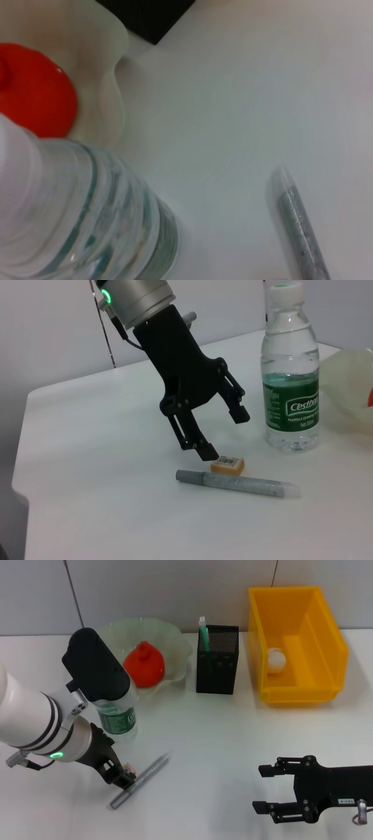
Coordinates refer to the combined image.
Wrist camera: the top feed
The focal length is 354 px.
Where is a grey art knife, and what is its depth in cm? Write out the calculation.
Pixel: (300, 228)
Edges: (285, 230), (309, 222)
Apparent span = √((309 − 285)² + (230 − 222)²) = 25 px
Physical span ≈ 1.7 cm
Depth = focal length × physical span ÷ apparent span = 354 × 1.7 ÷ 25 = 24.1 cm
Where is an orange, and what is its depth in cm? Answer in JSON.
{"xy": [35, 90], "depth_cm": 24.6}
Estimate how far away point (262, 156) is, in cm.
25.0
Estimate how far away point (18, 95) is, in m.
0.237
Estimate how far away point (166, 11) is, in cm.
28.4
